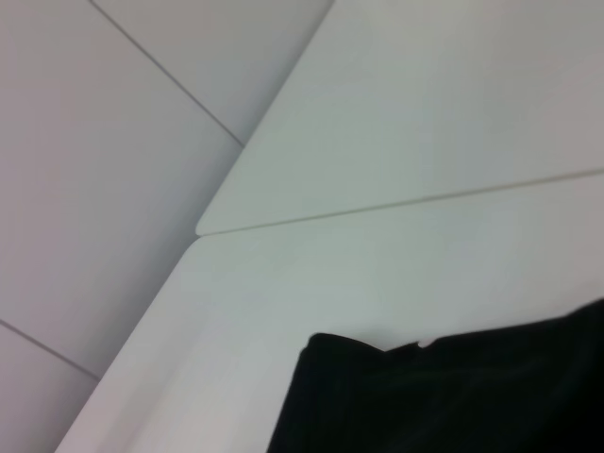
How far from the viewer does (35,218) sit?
27.61 inches

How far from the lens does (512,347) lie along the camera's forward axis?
0.315 metres

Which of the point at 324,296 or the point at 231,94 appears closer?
the point at 324,296

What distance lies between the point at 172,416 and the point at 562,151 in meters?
0.389

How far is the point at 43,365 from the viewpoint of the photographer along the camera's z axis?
2.339 feet

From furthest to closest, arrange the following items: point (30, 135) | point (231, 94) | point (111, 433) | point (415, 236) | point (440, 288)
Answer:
point (231, 94) > point (30, 135) > point (111, 433) > point (415, 236) > point (440, 288)

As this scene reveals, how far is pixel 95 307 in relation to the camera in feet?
2.456

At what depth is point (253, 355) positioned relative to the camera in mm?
487

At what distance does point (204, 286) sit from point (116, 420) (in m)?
0.162

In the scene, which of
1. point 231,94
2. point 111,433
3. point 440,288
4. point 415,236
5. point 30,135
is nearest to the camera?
point 440,288

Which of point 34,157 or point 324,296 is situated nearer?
point 324,296

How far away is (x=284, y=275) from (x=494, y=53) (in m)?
0.280

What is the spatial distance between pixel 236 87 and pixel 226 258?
330mm

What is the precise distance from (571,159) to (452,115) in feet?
0.491

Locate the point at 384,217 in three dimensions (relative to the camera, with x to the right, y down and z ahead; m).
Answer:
(0.065, -0.010, 0.482)

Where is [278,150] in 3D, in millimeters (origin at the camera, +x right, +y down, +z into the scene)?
(-38, -102, 745)

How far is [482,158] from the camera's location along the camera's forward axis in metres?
0.441

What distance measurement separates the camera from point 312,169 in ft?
2.092

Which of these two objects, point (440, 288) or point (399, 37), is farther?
point (399, 37)

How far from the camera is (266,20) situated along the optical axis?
35.61 inches

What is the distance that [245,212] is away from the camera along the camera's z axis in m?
0.691

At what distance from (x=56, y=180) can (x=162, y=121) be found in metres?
0.165

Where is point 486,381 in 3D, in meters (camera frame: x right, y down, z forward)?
(0.097, 0.083, 0.314)
